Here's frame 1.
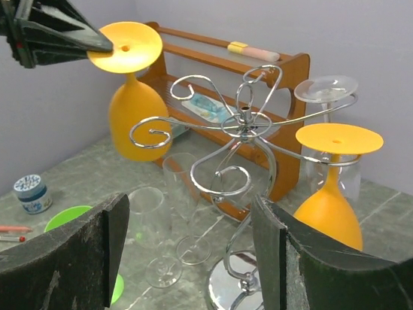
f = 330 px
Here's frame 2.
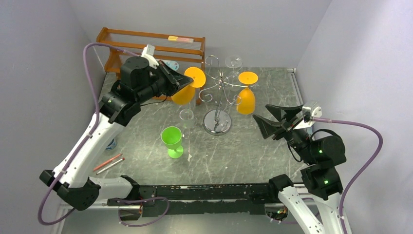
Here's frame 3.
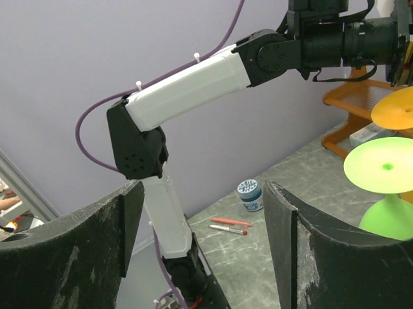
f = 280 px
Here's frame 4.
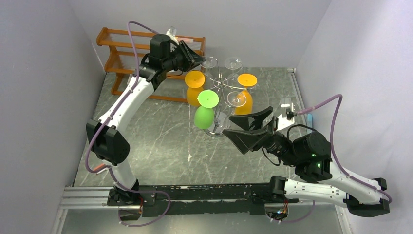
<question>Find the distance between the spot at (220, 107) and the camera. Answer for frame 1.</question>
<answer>Roughly 758mm.</answer>
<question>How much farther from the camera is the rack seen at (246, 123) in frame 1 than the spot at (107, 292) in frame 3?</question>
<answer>258mm.</answer>
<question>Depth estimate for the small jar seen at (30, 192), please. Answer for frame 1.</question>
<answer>Roughly 718mm.</answer>
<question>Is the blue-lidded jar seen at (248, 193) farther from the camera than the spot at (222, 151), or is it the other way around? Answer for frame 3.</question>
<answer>The spot at (222, 151).</answer>
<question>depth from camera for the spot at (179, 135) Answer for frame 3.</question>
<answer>Roughly 823mm.</answer>
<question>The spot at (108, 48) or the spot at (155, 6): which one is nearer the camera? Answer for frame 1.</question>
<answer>The spot at (108, 48).</answer>
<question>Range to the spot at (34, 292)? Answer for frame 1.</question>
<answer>Roughly 65mm.</answer>
